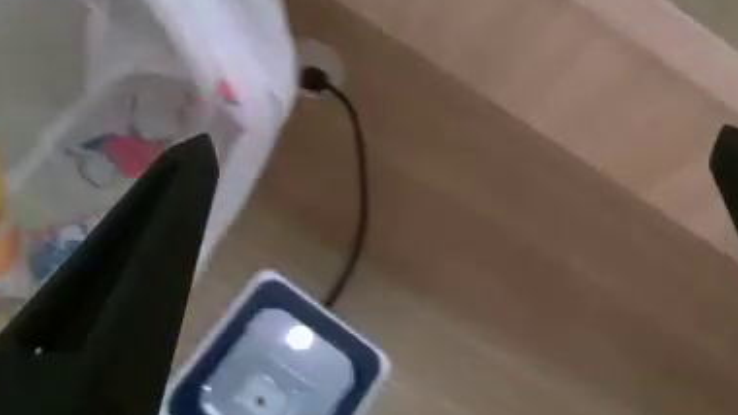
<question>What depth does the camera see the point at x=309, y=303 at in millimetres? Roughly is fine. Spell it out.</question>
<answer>four hundred forty-three millimetres</answer>
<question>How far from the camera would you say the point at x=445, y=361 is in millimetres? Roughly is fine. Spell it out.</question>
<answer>four hundred sixty-eight millimetres</answer>
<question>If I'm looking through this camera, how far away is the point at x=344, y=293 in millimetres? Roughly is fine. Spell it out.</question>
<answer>four hundred sixty millimetres</answer>
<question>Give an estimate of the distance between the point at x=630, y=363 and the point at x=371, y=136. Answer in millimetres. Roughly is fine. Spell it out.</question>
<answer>two hundred ninety-one millimetres</answer>
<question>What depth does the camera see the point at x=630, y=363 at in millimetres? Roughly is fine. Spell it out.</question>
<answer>five hundred twenty-eight millimetres</answer>
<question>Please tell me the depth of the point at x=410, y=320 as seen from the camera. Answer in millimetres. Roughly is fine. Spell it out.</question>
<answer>four hundred seventy-one millimetres</answer>
